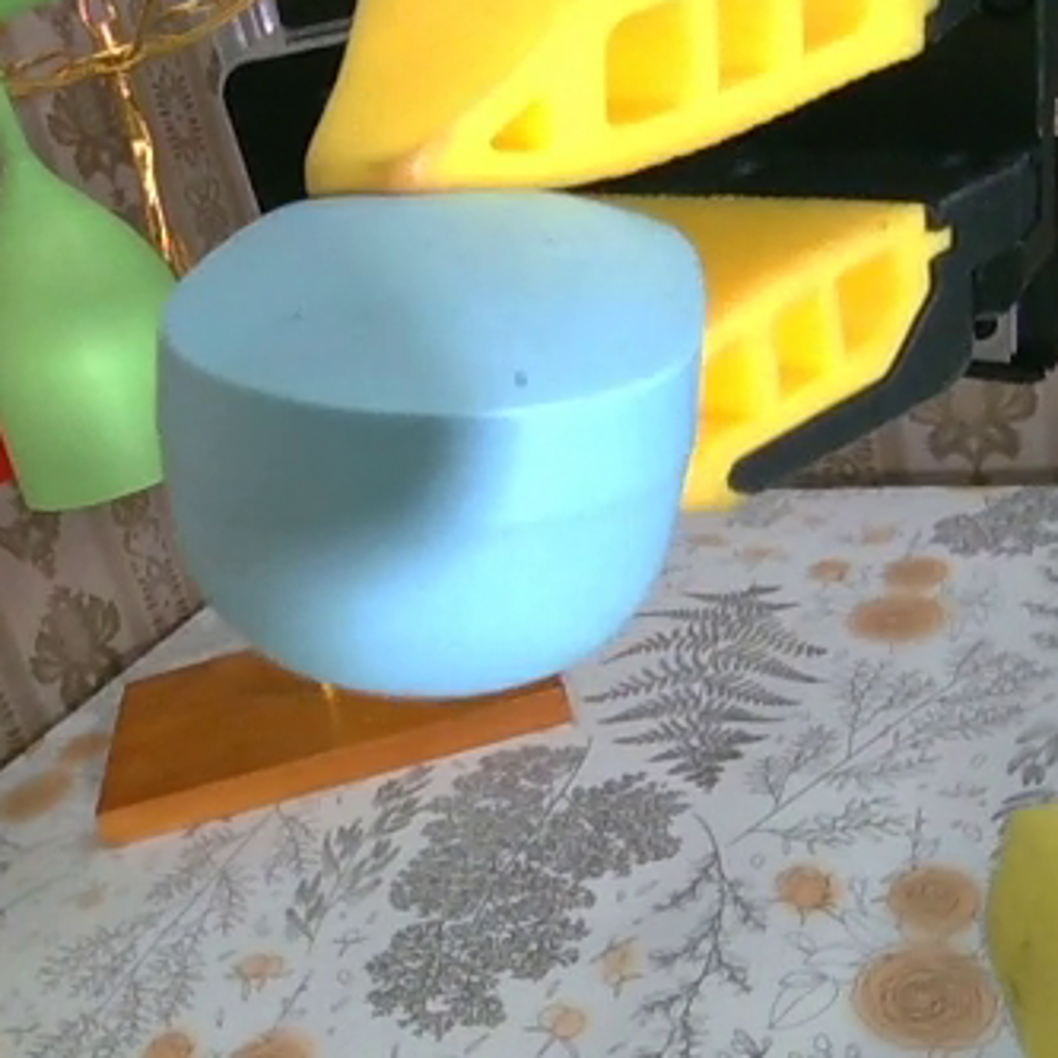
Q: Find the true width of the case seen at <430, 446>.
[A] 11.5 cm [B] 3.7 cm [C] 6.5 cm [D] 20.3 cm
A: [B] 3.7 cm
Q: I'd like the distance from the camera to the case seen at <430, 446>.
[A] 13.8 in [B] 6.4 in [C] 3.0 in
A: [C] 3.0 in
